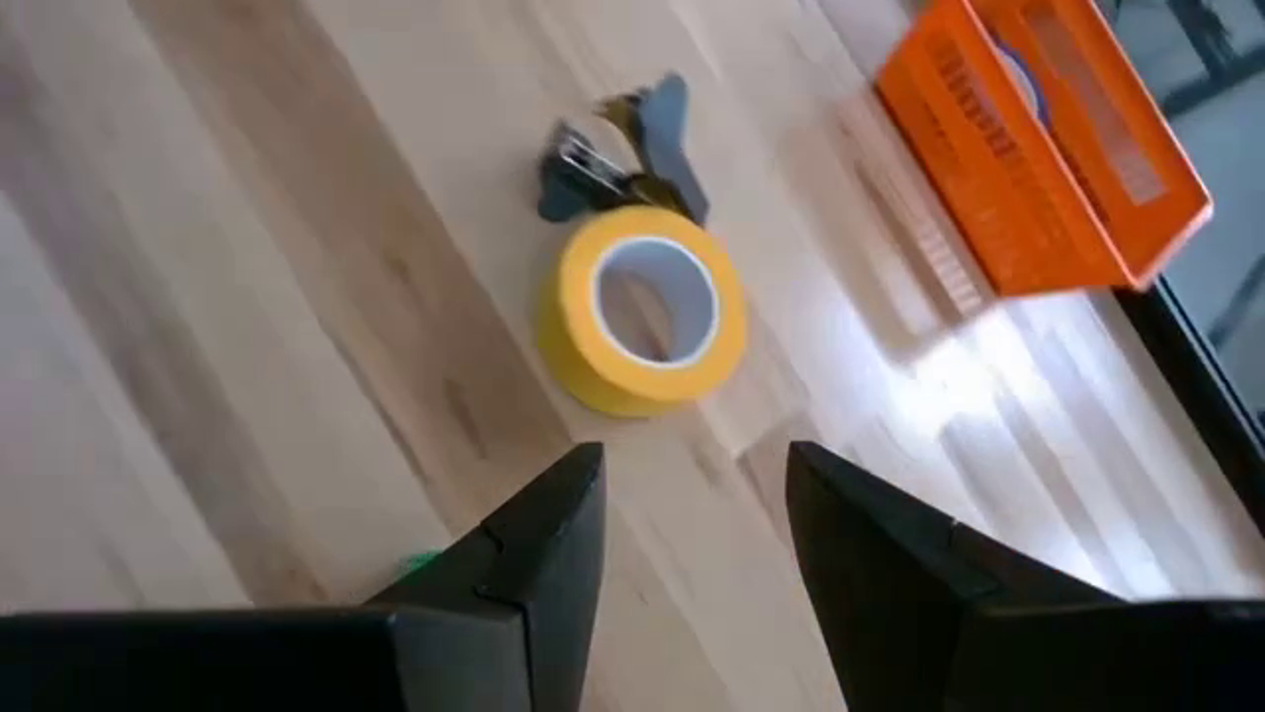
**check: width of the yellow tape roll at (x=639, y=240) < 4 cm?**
No.

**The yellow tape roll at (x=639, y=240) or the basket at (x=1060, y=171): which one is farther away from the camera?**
The basket.

